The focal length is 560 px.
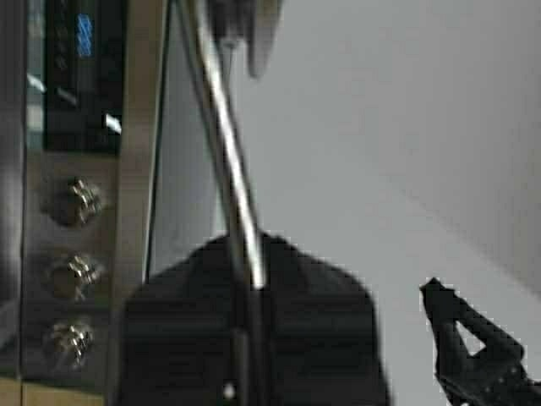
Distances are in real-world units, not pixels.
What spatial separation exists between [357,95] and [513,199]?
1.149 ft

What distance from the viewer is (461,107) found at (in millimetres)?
1024

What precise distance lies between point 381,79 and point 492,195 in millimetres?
303

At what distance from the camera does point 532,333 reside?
103.0 centimetres

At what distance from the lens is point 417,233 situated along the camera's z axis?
1109mm

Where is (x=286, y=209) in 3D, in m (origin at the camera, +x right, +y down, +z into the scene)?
(0.032, -0.019, 1.140)

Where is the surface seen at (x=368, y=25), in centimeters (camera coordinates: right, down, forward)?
(17.6, -34.8, 100.3)

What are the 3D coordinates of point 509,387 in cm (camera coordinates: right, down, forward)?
(16.5, 11.8, 38.6)

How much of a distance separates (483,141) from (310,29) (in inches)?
14.94

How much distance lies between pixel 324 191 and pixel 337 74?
23.1cm

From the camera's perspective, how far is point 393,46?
3.320 feet

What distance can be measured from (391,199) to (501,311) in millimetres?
297

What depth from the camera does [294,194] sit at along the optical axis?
1128 mm

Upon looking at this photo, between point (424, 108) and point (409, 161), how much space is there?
0.105 metres

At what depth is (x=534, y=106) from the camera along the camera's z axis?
3.197 ft

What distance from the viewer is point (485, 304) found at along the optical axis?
3.558 feet

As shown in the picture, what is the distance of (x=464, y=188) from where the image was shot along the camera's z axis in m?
1.058

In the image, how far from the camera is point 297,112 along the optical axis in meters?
1.070
